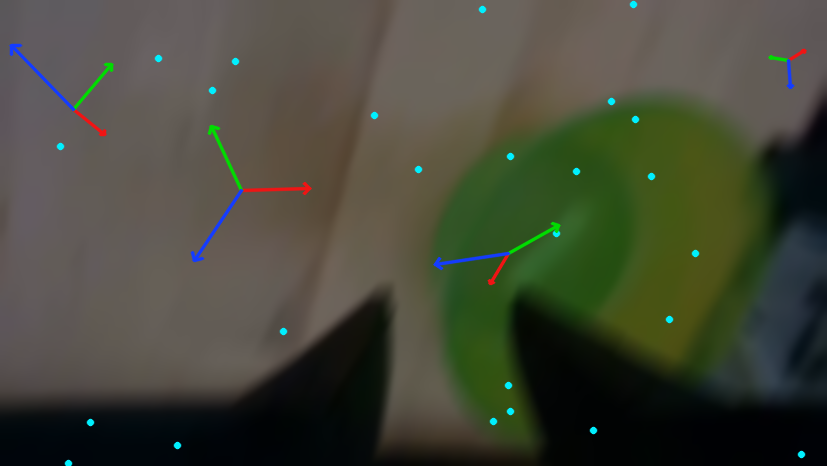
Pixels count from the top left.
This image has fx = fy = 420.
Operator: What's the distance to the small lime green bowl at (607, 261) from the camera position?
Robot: 18.2 cm from the camera.
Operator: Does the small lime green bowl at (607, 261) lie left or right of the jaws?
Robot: The small lime green bowl at (607, 261)? right.
